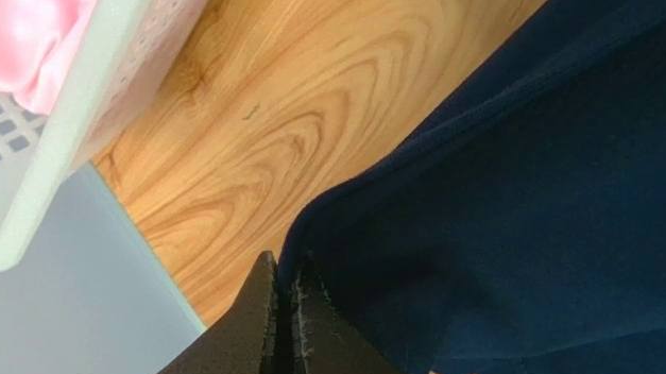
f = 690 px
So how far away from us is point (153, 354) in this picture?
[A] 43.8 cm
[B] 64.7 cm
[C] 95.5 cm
A

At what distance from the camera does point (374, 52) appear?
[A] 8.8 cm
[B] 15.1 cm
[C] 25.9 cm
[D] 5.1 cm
C

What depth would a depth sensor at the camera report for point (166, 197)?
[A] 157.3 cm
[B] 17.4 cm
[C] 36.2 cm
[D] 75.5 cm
C

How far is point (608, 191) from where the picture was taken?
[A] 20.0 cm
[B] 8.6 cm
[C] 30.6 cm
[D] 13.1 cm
A

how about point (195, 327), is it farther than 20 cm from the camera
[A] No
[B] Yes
B

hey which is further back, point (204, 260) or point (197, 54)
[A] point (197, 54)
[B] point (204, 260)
B

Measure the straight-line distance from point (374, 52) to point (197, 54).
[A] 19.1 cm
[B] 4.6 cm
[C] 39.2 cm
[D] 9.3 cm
D

